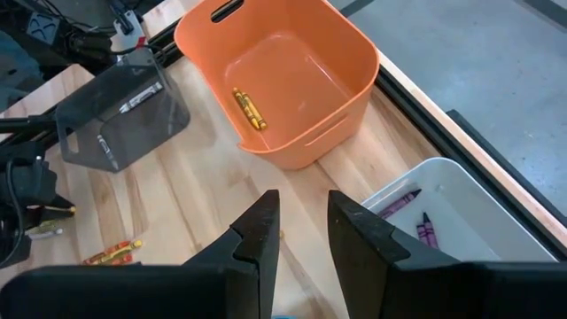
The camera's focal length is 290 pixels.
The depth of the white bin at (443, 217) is 0.332 m.
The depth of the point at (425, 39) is 1.371 m.
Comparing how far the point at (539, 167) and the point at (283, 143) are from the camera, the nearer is the point at (283, 143).
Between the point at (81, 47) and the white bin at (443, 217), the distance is 0.574 m.
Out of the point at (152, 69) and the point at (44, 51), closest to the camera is the point at (44, 51).
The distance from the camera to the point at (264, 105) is 0.460 m.
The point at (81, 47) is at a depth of 0.451 m.
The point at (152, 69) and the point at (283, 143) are 0.311 m apart.
